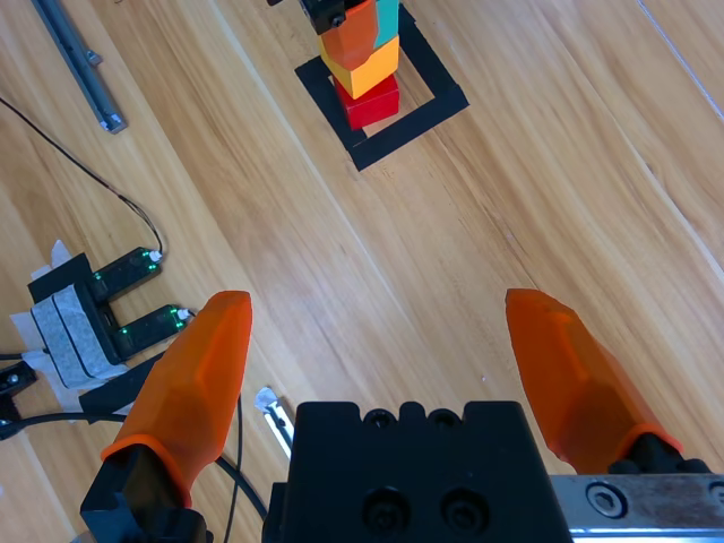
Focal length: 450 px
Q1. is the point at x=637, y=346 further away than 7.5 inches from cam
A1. Yes.

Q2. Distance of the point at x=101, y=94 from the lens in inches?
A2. About 14.1 inches.

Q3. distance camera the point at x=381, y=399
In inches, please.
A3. About 13.4 inches.

